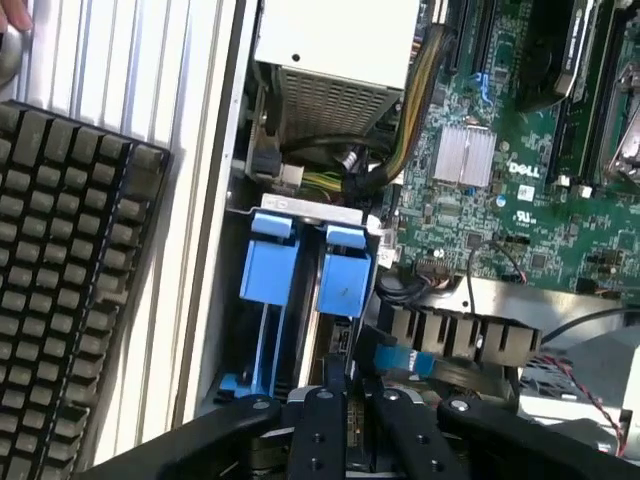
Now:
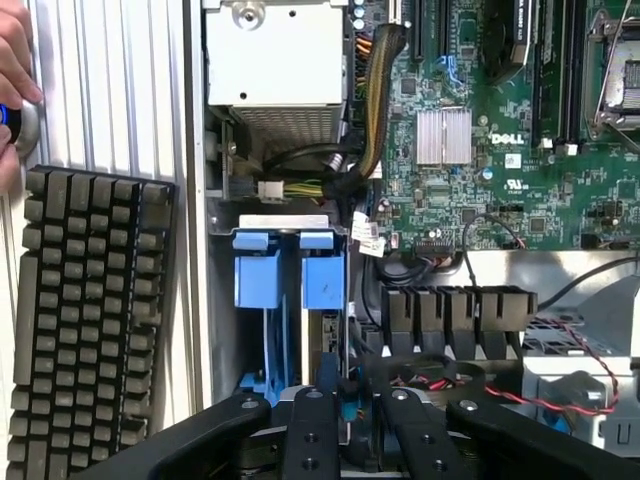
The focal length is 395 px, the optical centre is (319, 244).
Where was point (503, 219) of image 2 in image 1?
[507, 250]
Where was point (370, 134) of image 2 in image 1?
[405, 134]
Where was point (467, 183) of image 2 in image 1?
[478, 207]
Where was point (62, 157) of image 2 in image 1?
[43, 97]
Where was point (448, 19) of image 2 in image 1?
[489, 37]
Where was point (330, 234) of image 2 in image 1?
[361, 232]
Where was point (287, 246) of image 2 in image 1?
[304, 239]
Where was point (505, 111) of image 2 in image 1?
[526, 142]
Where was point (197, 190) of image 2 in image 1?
[224, 154]
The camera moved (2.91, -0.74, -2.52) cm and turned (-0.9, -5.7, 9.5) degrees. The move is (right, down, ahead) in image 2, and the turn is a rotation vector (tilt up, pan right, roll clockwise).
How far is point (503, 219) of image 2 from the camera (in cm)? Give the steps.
Same point in image 1: (507, 250)
Lens distortion: small
With the camera's turn undone = (507, 250) rotated by (0.9, 5.7, -9.5) degrees = (555, 208)
Shift in x = 555 − 503 = 52 px
Pixels from centre = 555 − 319 = 236 px
Depth = (focal length × move right − pixels from centre × move ahead) / shift = (395 × 2.91 − 236 × (-2.52)) / 52 = (1149.45 − (-594.72)) / 52 = 1744.17 / 52 = 33.5 cm
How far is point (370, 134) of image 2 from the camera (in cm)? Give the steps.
Same point in image 1: (405, 134)
Lens distortion: small
With the camera's turn undone = (405, 134) rotated by (0.9, 5.7, -9.5) degrees = (427, 108)
Shift in x = 427 − 370 = 57 px
Pixels from centre = 427 − 319 = 108 px
Depth = (focal length × move right − pixels from centre × move ahead) / shift = (395 × 2.91 − 108 × (-2.52)) / 57 = (1149.45 − (-272.16)) / 57 = 1421.61 / 57 = 24.9 cm
